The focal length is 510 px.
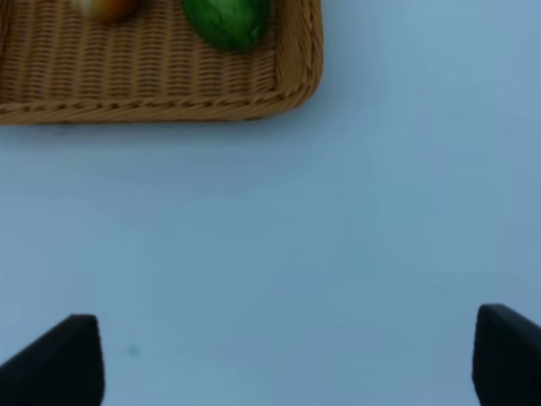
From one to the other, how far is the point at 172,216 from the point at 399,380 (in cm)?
20.6

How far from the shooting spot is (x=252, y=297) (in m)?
0.378

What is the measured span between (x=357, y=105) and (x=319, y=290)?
0.523 feet

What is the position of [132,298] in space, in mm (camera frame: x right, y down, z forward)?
(-102, 68, 382)

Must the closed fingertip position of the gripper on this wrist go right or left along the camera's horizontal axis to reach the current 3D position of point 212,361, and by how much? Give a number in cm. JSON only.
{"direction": "left", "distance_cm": 4.5}

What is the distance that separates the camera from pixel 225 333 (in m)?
0.370

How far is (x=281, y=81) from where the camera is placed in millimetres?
401

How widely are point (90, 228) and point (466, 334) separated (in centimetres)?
29.1

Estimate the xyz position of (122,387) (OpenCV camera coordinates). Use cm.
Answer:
(-10.3, 12.7, 36.1)

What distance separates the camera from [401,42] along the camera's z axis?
445 mm

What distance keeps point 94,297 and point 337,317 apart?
0.181 meters

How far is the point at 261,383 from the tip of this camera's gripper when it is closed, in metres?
0.255

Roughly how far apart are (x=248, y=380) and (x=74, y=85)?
0.271 metres

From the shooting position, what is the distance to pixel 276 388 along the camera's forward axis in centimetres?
35.5

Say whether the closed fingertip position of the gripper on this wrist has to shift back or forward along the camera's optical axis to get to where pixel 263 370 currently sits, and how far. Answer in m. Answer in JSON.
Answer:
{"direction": "forward", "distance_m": 0.240}

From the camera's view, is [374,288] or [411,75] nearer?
[374,288]

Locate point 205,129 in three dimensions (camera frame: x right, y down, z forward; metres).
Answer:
(-0.053, -0.064, 0.426)

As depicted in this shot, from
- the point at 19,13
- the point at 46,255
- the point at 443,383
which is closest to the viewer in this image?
the point at 443,383

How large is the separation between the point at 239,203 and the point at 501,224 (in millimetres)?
200

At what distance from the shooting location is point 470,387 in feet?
1.144

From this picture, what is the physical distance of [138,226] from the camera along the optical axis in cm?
40.1

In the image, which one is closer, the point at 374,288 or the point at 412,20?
the point at 374,288

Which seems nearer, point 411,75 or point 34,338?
point 34,338

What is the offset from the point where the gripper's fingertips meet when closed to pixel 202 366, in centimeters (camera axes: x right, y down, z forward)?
(-5.2, 8.3, 24.3)

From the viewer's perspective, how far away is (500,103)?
0.421 meters

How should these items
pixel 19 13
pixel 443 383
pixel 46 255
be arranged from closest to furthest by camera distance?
pixel 443 383, pixel 46 255, pixel 19 13

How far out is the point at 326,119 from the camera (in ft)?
1.391
